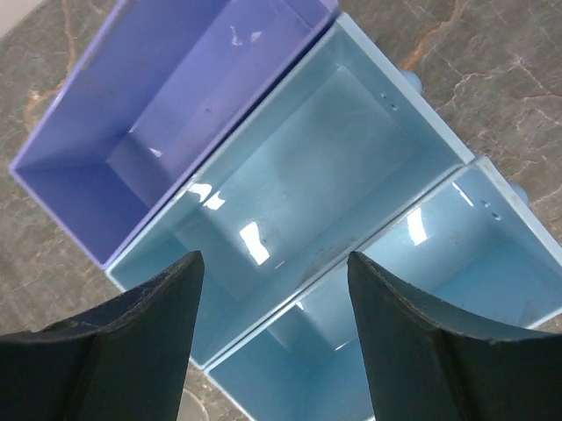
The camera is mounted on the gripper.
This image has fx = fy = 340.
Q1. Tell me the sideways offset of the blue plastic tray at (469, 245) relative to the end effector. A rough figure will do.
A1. right 12 cm

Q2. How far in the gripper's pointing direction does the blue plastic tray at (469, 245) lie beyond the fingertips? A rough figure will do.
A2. 4 cm

